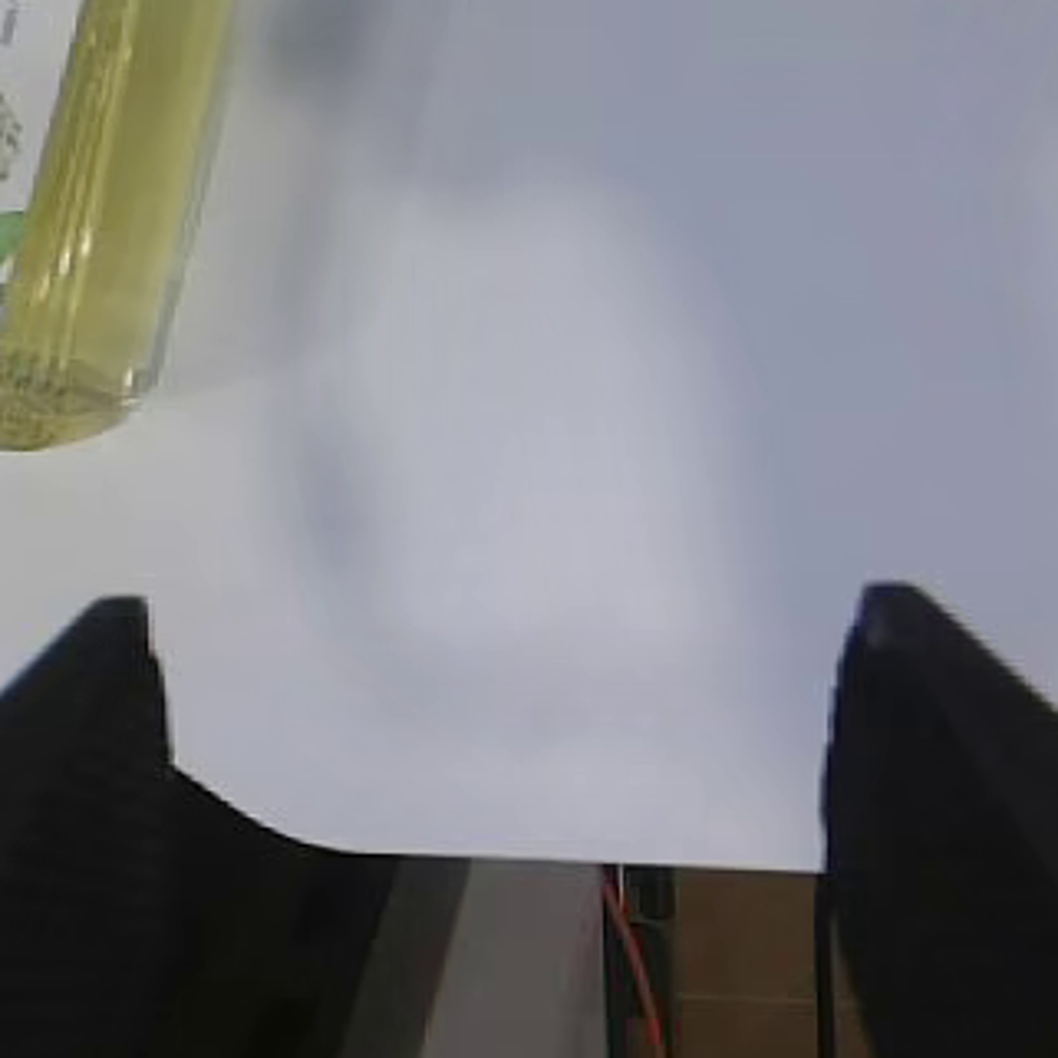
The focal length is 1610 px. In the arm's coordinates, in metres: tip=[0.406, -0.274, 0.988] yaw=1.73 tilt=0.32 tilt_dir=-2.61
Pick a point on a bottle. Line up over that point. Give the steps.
Bottle: pixel (41, 31)
Going straight down, the gripper lands at: (589, 299)
Offset right in the picture: about -0.087 m
Offset up in the picture: about 0.049 m
Picture right, in the arm's axes = (cos(yaw), sin(yaw)) = (cos(1.73), sin(1.73)) = (-0.159, 0.987)
Picture up, in the arm's axes = (-sin(yaw), cos(yaw)) = (-0.987, -0.159)
Move = offset right * picture right + offset up * picture up = -0.087 * (-0.159, 0.987) + 0.049 * (-0.987, -0.159) = (-0.035, -0.094) m
New position = tip + move = (0.406, -0.274) + (-0.035, -0.094) = (0.371, -0.368) m
Distance to move = sqrt((-0.035)^2 + (-0.094)^2) = 0.100 m
Already lined up (within 0.02 m)? 0.100 >= 0.02, so no
